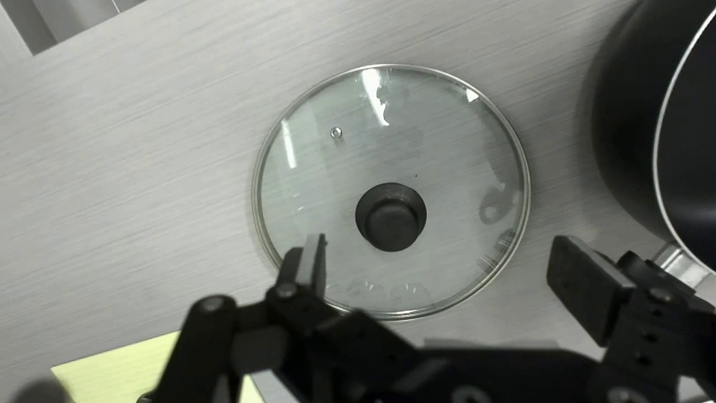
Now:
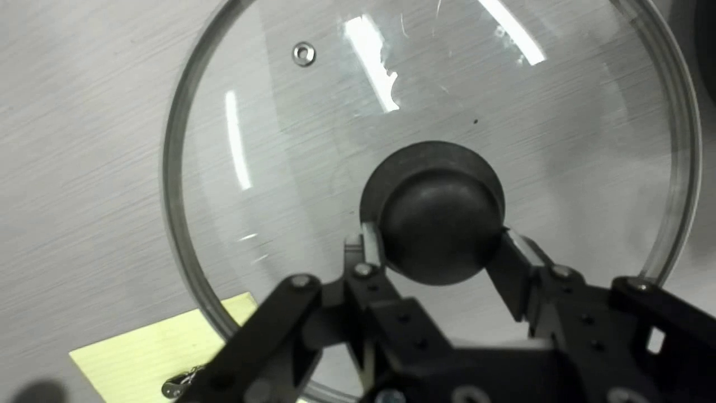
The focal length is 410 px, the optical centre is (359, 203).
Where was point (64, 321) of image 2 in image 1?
[48, 339]
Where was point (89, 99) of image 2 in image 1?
[83, 150]
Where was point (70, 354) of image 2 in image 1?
[52, 369]
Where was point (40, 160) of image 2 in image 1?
[34, 199]
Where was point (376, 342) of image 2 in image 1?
on the gripper
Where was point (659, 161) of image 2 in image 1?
[571, 228]
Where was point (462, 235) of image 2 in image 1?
moved
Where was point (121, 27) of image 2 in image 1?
[114, 93]
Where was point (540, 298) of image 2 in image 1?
on the gripper
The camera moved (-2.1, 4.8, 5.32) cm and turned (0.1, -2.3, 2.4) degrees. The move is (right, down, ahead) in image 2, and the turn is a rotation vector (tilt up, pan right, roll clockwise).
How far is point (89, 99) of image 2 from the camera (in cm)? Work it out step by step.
Same point in image 1: (83, 150)
Lens distortion: small
Without the rotation = (83, 150) rotated by (-0.1, 2.3, -2.4) degrees = (104, 163)
Disparity in y = 163 - 99 = 64 px
Pixels from centre = 163 - 203 = -40 px
Depth = (focal length * move down - pixels from centre * move ahead) / disparity = (410 * 4.8 - (-40) * 5.32) / 64 = (1968 - (-212.8)) / 64 = 2180.8 / 64 = 34.1 cm
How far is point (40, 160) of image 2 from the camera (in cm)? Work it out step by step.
Same point in image 1: (34, 199)
Lens distortion: small
Without the rotation = (34, 199) rotated by (-0.1, 2.3, -2.4) degrees = (60, 213)
Disparity in y = 213 - 160 = 53 px
Pixels from centre = 213 - 203 = 10 px
Depth = (focal length * move down - pixels from centre * move ahead) / disparity = (410 * 4.8 - 10 * 5.32) / 53 = (1968 - 53.2) / 53 = 1914.8 / 53 = 36.1 cm
